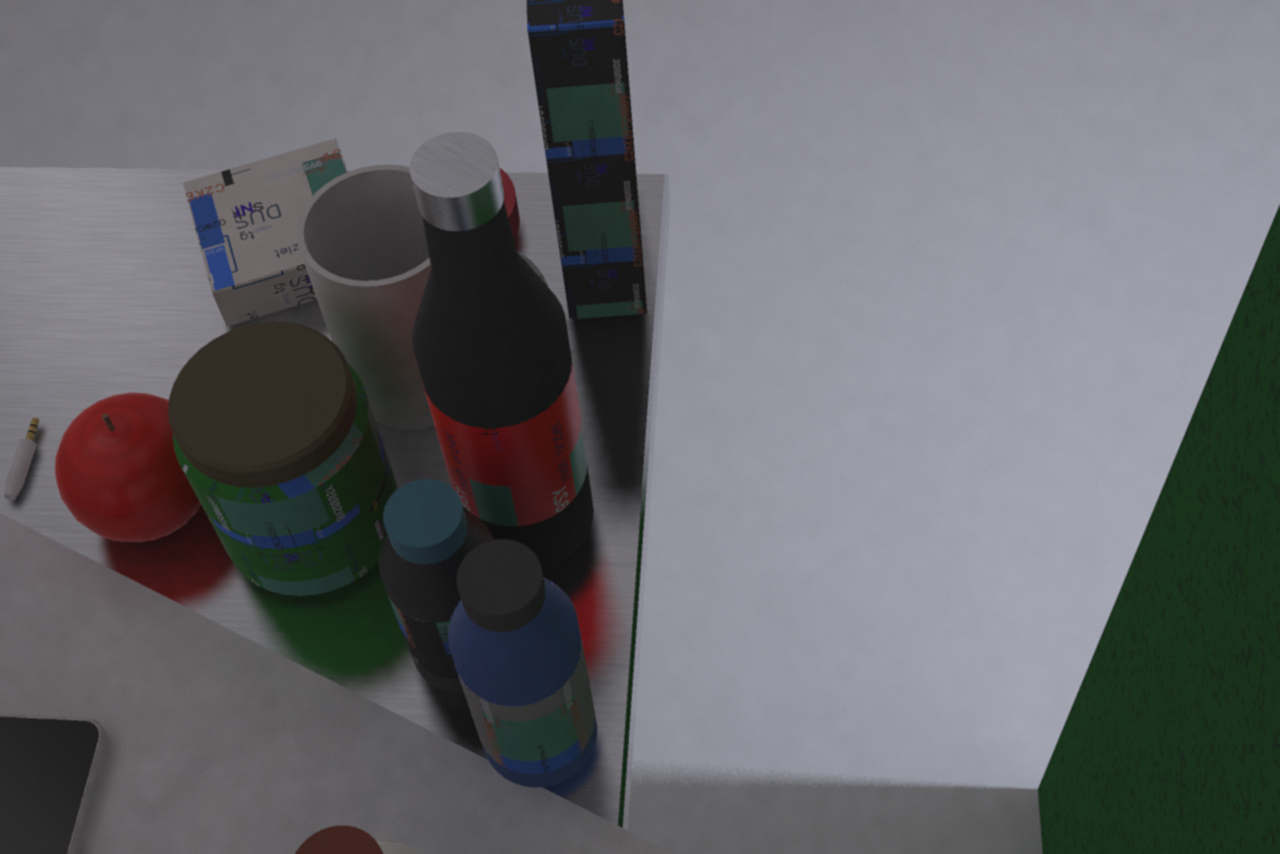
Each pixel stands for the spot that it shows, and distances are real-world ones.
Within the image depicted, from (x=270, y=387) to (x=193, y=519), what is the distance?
0.399ft

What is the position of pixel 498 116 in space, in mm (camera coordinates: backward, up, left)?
(-2091, 402, 183)

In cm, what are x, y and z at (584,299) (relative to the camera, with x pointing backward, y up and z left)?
(-78.4, 6.2, 2.7)

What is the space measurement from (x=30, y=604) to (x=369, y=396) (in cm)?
17.7

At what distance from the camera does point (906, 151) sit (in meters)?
2.020

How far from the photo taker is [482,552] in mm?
569

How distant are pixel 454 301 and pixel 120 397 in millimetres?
212

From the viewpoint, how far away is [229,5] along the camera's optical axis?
7.338ft

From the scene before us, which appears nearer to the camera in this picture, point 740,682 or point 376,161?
point 740,682

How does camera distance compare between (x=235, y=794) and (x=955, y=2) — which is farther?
(x=955, y=2)

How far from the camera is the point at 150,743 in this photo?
683mm

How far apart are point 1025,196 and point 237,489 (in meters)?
1.497

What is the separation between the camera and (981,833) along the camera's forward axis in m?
1.532

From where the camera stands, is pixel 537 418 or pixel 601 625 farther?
pixel 601 625

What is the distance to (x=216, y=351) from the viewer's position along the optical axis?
0.666m

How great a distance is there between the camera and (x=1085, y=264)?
1.906 meters

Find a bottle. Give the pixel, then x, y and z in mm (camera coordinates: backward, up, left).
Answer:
(496, 359), at (-597, 25, 53)

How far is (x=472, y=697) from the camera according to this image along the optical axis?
60.5cm
